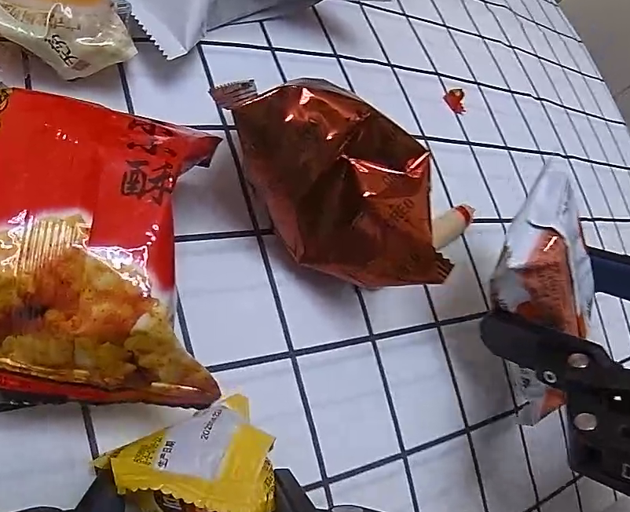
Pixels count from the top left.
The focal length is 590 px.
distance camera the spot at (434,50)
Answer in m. Looks like 0.343 m.
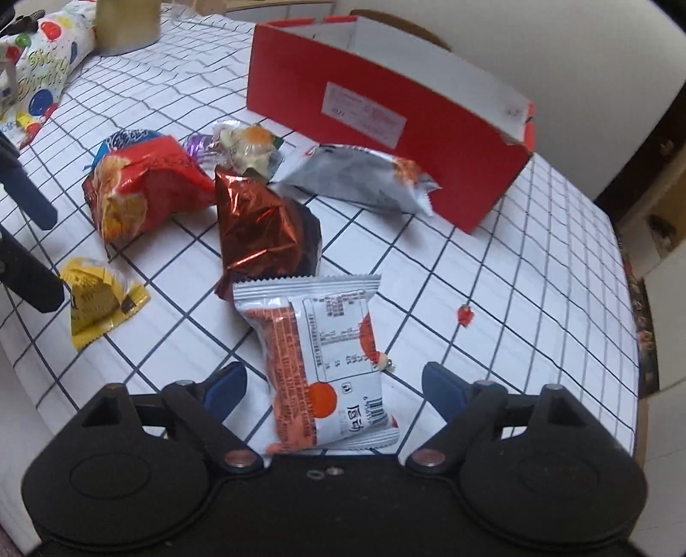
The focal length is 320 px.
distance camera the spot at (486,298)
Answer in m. Looks like 0.245 m.
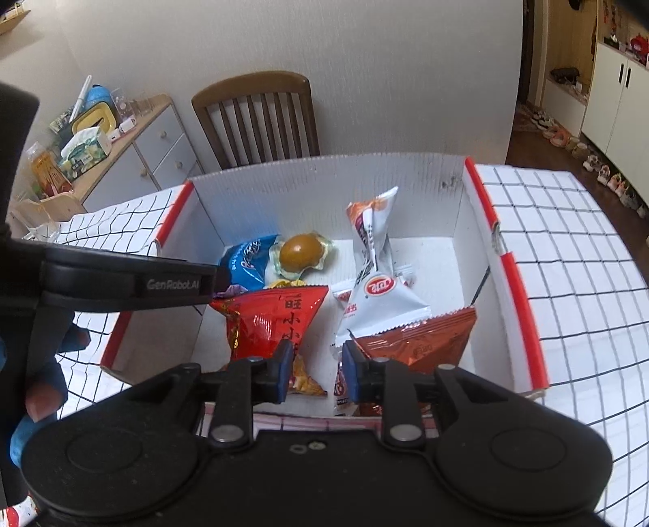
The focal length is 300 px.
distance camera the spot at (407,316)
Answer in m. Looks like 0.193 m.
